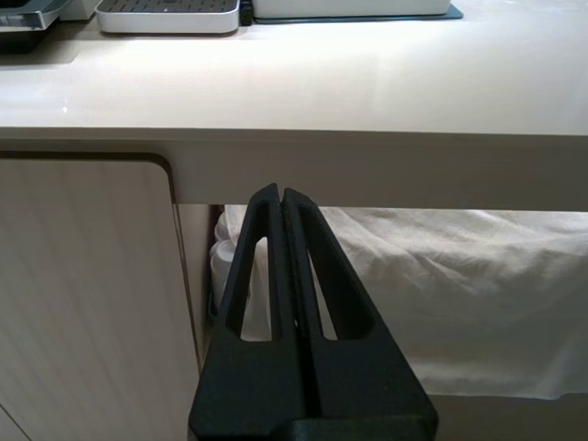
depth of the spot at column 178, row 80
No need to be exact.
0.50 metres
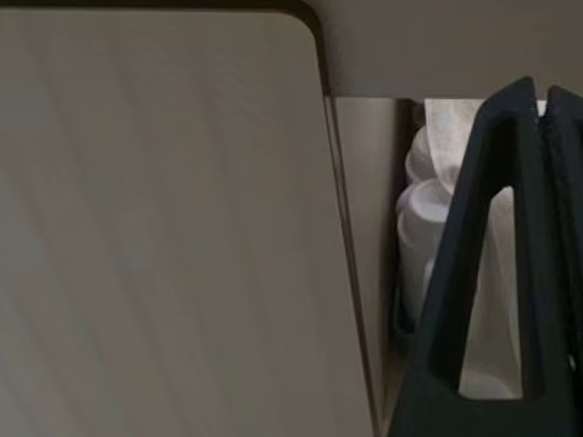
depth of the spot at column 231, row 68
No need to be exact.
0.52 metres
